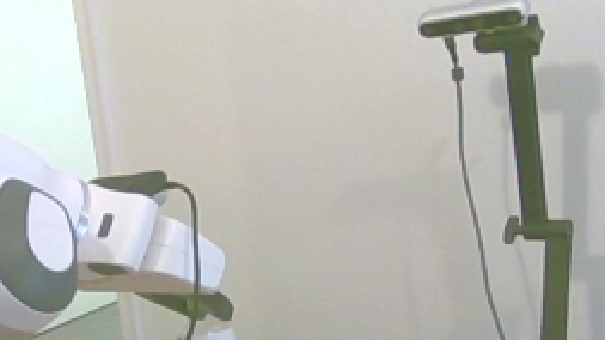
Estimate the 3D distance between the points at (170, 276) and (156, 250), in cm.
2.4
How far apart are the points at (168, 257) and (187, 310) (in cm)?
16.9
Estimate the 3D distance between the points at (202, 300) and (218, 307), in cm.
2.9
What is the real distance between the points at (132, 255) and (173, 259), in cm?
3.7
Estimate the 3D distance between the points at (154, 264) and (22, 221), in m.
0.133
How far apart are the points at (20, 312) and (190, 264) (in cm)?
16.6
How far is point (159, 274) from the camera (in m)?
0.771
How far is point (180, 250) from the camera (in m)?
0.778
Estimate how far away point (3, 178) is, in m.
0.716
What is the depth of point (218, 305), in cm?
91.3
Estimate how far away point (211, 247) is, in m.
0.797
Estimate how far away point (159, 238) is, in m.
0.775
